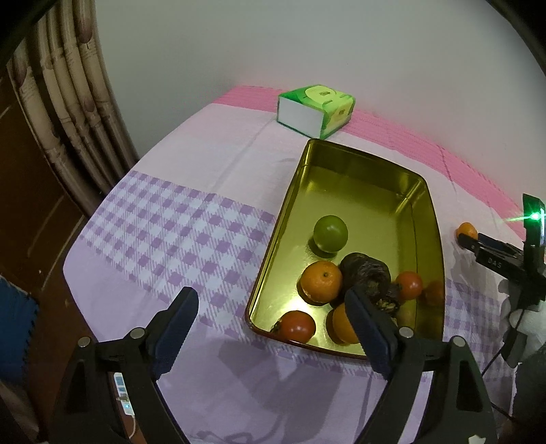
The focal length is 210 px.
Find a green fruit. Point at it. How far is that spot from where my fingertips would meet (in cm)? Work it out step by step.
Where the fingertips would meet: at (271, 286), depth ≈ 13.1 cm
Green fruit: at (330, 233), depth ≈ 19.6 cm
Ahead = object depth - fingertip depth = 19.6 - 13.1 = 6.5 cm
Right of the fingertips ≈ 5.6 cm
Down from the fingertips ≈ -3.3 cm
Straight-line distance = sqrt(ahead^2 + right^2 + down^2) = sqrt(6.5^2 + 5.6^2 + (-3.3)^2) = 9.2 cm
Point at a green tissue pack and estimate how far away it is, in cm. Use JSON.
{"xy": [316, 109], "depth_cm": 29.0}
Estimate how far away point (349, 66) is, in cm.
34.9
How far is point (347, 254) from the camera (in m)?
0.219
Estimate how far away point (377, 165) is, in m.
0.250
